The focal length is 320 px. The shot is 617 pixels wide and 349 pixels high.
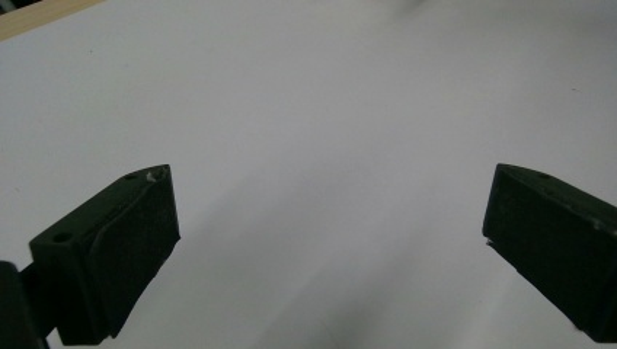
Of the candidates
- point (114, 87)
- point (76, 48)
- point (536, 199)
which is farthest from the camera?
point (76, 48)

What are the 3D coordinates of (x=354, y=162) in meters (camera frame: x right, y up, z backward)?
(0.027, 0.007, -0.187)

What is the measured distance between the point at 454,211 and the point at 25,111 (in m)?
0.279

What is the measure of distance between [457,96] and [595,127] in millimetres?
88

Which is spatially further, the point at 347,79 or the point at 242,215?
the point at 347,79

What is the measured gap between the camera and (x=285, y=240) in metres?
0.158

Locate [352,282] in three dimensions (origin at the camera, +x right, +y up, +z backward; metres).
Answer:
(0.020, -0.050, -0.146)

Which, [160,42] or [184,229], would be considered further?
[160,42]

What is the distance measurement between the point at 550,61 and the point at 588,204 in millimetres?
240

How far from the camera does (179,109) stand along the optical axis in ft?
0.696

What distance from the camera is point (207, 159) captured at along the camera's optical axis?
0.188 m

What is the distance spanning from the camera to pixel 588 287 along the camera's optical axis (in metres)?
0.063

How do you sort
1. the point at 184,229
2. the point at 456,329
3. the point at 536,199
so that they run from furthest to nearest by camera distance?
the point at 184,229 → the point at 456,329 → the point at 536,199

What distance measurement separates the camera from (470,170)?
0.184 m

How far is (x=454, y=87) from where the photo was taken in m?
0.226

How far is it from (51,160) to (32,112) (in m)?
0.052

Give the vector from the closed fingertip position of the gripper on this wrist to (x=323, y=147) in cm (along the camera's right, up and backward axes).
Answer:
(-0.1, 1.9, -8.2)

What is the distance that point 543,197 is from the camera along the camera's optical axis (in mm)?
71

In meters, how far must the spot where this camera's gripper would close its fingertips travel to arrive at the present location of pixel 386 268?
0.064

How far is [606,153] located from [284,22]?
251mm

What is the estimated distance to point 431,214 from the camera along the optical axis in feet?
0.548

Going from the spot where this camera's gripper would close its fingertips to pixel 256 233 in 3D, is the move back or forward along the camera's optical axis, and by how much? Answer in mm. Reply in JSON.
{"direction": "forward", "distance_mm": 49}

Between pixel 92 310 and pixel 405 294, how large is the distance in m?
0.122

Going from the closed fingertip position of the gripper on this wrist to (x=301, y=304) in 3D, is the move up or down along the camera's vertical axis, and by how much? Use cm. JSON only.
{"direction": "down", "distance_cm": 5.6}

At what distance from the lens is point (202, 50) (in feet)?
0.828

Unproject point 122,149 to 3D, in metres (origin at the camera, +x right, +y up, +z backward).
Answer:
(-0.114, 0.016, -0.193)

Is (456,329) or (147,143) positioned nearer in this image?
(456,329)
